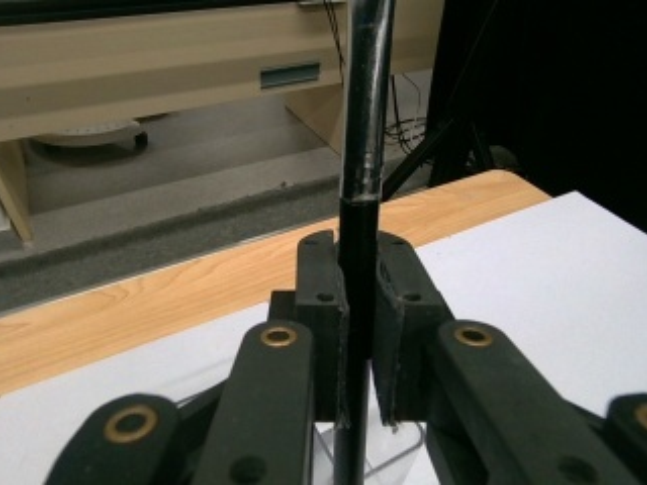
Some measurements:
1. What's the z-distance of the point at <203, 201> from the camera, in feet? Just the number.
5.0
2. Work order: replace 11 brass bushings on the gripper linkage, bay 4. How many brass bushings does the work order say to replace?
11 brass bushings
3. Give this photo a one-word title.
Gripping
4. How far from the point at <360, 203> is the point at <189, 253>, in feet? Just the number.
4.3
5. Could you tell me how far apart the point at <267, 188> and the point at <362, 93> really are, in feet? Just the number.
5.1
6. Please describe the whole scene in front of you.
Your black gripper is holding a slim, dark, upright rod with a shiny upper section between its jaws. Below is a light wood table partly covered by a white sheet, with something clear and thin-edged under the gripper. In the background there is a grey floor, a beige piece of furniture and a dark area on the right.
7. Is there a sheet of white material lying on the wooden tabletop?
Yes, there is.
